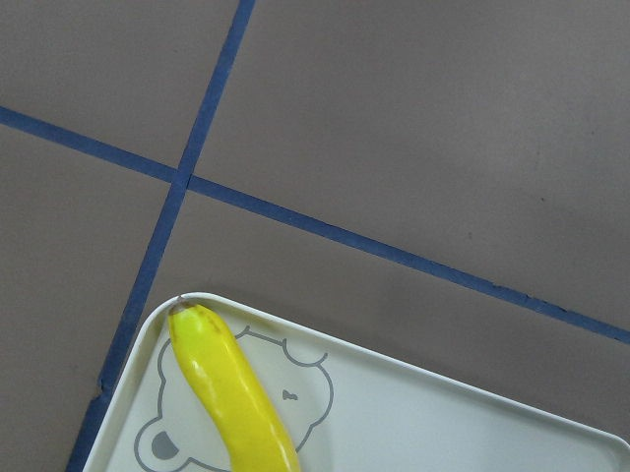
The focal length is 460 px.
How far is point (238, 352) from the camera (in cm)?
26.3
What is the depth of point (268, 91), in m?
0.31
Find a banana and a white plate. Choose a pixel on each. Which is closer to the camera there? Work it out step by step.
Banana: pixel (218, 371), depth ≈ 25.3 cm
White plate: pixel (361, 410), depth ≈ 30.5 cm
Comparison: 25.3 < 30.5
Closer: banana
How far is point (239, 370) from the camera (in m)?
0.26
